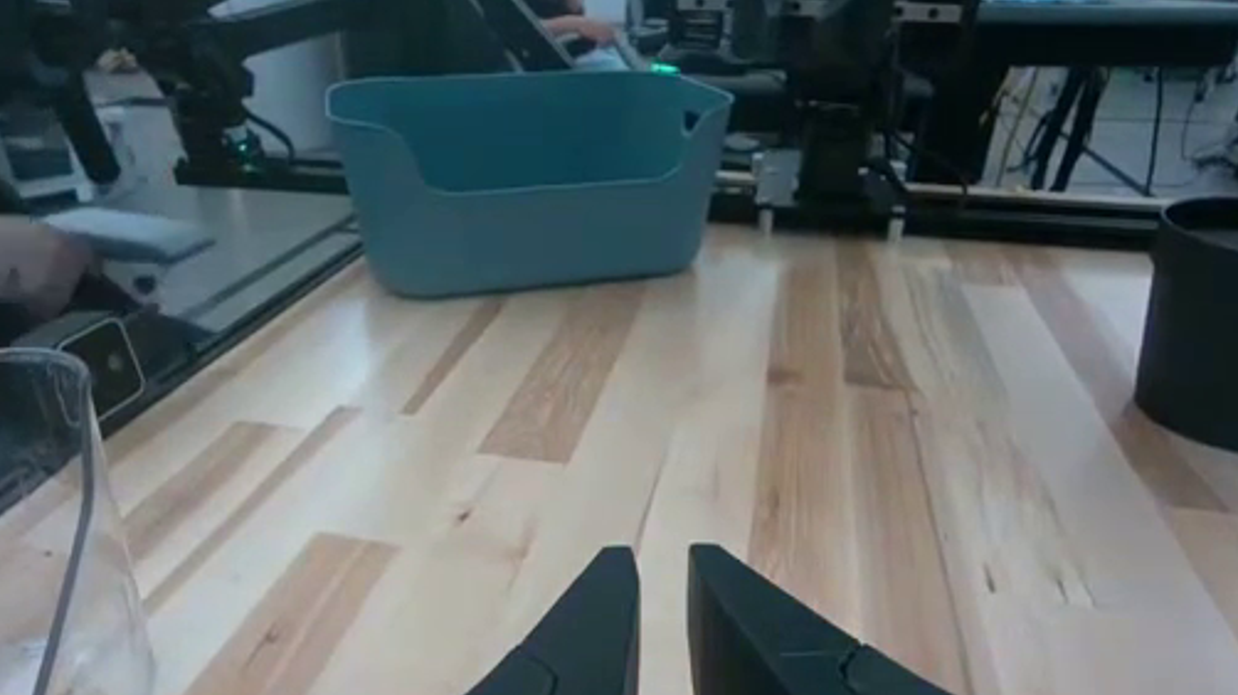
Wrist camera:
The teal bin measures 245 millimeters across.
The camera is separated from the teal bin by 523 millimeters.
